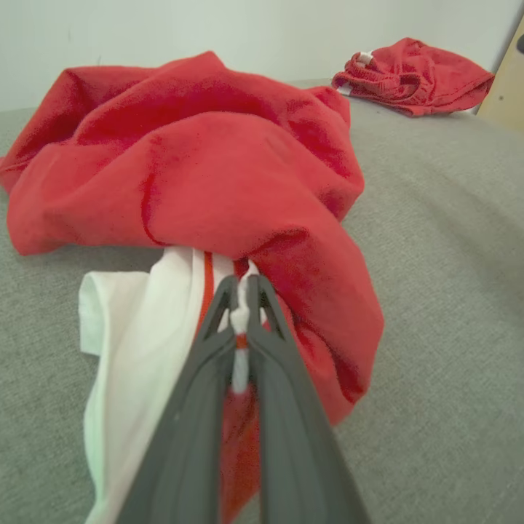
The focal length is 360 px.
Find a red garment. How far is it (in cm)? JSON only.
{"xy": [413, 77], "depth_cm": 41.6}
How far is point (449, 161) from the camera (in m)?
0.329
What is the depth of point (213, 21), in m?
0.574
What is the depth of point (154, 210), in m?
0.147
